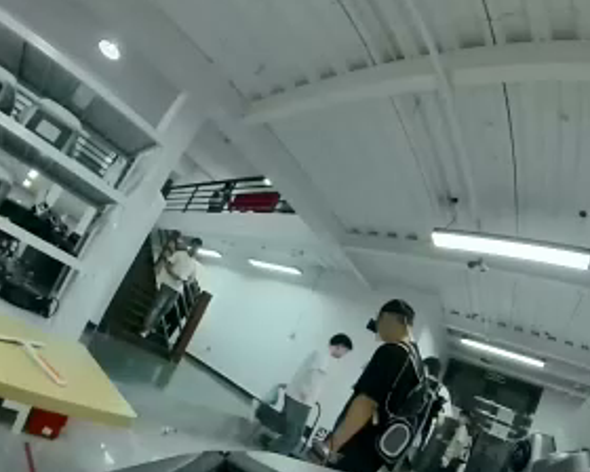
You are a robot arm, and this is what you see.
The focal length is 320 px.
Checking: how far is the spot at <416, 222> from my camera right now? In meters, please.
I'd estimate 3.273m.
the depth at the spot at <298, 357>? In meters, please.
About 4.593m from the camera.
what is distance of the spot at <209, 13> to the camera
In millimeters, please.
Its depth is about 2044mm.
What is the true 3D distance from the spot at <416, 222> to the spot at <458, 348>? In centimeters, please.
That's roughly 343.0cm.
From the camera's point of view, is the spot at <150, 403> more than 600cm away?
no
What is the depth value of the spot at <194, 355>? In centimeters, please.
About 525.3cm.
